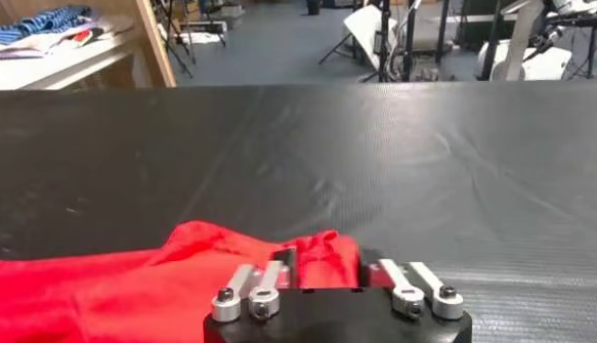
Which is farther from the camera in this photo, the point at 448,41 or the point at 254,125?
the point at 448,41

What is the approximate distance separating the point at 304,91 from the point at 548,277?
374mm

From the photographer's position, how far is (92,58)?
0.90 m

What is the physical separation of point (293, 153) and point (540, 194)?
0.745ft

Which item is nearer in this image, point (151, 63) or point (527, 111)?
point (527, 111)

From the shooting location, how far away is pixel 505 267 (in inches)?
8.53

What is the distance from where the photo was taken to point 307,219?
0.893ft

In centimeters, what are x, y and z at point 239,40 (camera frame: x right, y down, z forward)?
(-74.3, -164.6, 428.1)

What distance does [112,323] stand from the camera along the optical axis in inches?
7.85

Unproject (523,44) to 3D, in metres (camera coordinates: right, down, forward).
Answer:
(0.915, -0.515, 1.334)

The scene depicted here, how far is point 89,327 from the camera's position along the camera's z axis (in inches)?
7.87

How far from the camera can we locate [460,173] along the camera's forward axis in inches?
11.99

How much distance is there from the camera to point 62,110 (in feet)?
1.70

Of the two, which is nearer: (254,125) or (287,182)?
(287,182)

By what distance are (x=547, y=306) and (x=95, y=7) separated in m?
1.59

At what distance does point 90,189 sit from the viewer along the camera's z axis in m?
0.33

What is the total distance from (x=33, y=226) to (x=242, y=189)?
0.593 feet

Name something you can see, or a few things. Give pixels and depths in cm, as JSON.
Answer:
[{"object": "T-shirt", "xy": [102, 289], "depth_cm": 21.4}]
